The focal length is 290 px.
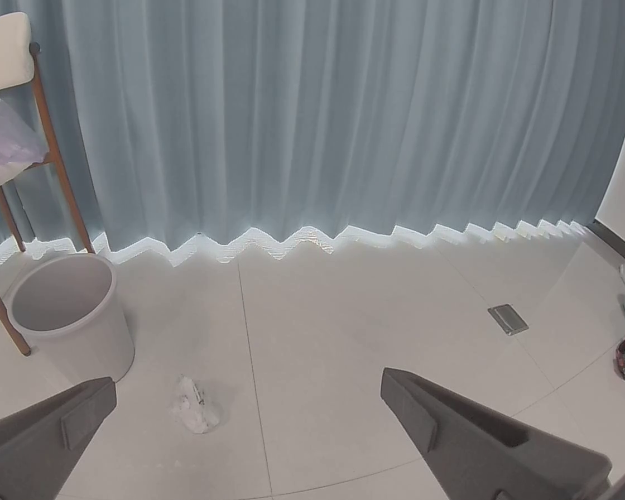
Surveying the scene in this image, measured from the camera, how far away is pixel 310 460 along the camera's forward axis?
0.482 metres

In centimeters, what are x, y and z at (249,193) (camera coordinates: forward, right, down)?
(92.1, -20.3, -18.5)

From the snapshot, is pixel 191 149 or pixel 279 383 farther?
pixel 191 149

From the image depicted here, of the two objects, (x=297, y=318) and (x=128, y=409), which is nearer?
(x=128, y=409)

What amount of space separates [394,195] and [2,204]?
141.6 cm

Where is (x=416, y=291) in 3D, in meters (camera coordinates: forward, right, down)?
(0.918, 0.333, 0.129)

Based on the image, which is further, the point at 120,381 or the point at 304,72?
the point at 304,72

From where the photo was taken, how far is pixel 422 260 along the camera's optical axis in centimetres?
105.2

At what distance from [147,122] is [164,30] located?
0.810 ft

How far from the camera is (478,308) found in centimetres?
88.4

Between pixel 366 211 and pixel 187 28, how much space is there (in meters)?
0.823

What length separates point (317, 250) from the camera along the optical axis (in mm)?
1031

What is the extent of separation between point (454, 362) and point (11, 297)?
101.5 cm

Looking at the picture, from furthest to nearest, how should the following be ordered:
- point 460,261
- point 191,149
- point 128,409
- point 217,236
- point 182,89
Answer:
point 460,261 > point 217,236 > point 191,149 > point 182,89 > point 128,409

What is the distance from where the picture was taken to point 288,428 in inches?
20.74

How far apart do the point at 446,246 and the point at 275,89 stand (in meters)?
0.876

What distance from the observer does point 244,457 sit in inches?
18.23

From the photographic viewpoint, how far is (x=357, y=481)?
0.456m

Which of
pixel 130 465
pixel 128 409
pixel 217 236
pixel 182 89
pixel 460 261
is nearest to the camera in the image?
pixel 130 465

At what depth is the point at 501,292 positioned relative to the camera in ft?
3.158

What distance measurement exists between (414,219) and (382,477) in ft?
2.945

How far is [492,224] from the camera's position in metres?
1.259

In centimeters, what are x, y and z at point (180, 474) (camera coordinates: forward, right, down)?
(40.8, -21.8, 41.1)
